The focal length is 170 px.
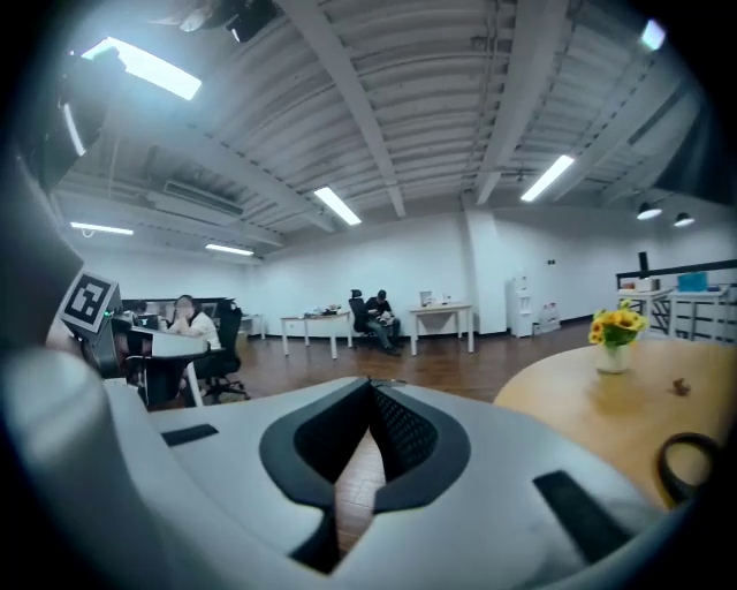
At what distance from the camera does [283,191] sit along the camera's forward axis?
234.7 cm

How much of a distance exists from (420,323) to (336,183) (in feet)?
9.863

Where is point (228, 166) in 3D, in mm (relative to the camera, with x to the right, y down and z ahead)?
(-1687, -1498, 1437)

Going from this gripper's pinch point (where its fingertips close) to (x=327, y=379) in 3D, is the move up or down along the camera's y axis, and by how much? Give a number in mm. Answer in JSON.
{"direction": "down", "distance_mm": 996}

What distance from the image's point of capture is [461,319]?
318.2 cm

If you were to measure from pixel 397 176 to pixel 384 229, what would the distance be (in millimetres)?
1208

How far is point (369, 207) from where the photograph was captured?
353.5 centimetres

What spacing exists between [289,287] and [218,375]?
3253 mm

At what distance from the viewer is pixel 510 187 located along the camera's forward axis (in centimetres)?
259.4

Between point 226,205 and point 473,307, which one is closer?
point 226,205

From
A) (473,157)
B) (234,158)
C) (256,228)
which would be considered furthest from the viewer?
(256,228)

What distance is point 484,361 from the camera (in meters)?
1.948

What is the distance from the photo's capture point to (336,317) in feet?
9.170

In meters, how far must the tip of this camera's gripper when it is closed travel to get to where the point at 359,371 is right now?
2.283

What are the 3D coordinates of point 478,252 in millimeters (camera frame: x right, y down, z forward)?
(1976, -750, 2901)

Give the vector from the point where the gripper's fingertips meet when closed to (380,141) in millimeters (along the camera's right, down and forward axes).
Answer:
(105, -1724, 1451)

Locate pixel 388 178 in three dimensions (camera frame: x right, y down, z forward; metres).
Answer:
(0.240, -1.630, 2.200)

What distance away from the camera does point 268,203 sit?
9.102 feet

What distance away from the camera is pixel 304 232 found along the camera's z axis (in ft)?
13.750

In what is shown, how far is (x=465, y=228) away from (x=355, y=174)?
91.32 inches

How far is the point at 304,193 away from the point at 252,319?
402.5cm

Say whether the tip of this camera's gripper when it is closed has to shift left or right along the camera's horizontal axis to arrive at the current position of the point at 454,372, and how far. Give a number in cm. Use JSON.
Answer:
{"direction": "right", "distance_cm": 95.6}

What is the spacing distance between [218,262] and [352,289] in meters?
3.976

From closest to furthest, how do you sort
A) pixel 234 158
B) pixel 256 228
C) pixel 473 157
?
pixel 234 158
pixel 473 157
pixel 256 228

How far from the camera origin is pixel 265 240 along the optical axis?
3810 millimetres

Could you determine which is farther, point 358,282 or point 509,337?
point 358,282

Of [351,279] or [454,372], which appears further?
[351,279]
